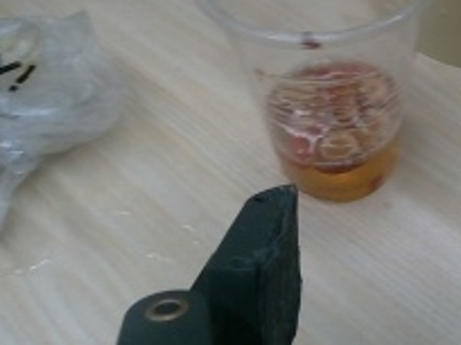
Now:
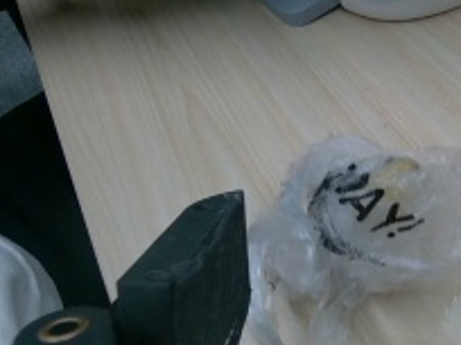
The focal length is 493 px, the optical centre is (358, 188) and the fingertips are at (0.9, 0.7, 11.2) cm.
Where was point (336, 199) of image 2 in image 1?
out of view
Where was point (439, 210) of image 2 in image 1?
[50, 55]
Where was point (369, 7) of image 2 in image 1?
out of view
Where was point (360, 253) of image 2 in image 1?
out of view
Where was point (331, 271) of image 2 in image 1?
out of view
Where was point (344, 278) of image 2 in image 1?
[0, 148]
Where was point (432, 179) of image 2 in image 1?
[40, 30]
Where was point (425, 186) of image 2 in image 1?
[29, 33]
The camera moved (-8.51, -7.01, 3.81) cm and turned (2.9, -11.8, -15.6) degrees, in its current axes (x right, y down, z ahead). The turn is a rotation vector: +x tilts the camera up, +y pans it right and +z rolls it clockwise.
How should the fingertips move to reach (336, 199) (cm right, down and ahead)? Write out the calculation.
Same point in image 1: out of view, so can't triangulate
Depth ≈ 16.1 cm
Right of the camera = (x - centre x) · depth / focal length = (336 - 358) · 16.1 / 493 = -0.7 cm
Down from the camera = (y - centre y) · depth / focal length = (199 - 188) · 16.1 / 493 = 0.4 cm
From the fingertips = (right, down, depth) - fingertips = (-0.7, 0.4, 16.1) - (0.9, 0.7, 11.2) = (-1.6, -0.3, 4.9) cm
Would the fingertips close on that exact spot? no
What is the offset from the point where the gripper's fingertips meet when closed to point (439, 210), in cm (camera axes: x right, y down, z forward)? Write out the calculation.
Same point in image 1: (50, 55)
Lens distortion: small
With the camera's turn undone = (50, 55) rotated by (-2.9, 11.8, 15.6) degrees = (216, 35)
Shift in x = 216 - 439 = -223 px
Pixels from centre = 216 - 358 = -142 px
Depth = (focal length · move right - pixels from centre · move ahead) / shift = (493 · (-8.51) - (-142) · 3.81) / (-223) = (-4195.43 - (-541.02)) / (-223) = -3654.41 / (-223) = 16.4 cm
Right of the camera = (x - centre x) · depth / focal length = (439 - 358) · 16.4 / 493 = 2.7 cm
Down from the camera = (y - centre y) · depth / focal length = (210 - 188) · 16.4 / 493 = 0.7 cm
From the fingertips = (right, down, depth) - fingertips = (2.7, 0.7, 16.4) - (0.9, 0.7, 11.2) = (1.8, 0.0, 5.2) cm
Would the fingertips close on that exact spot? no
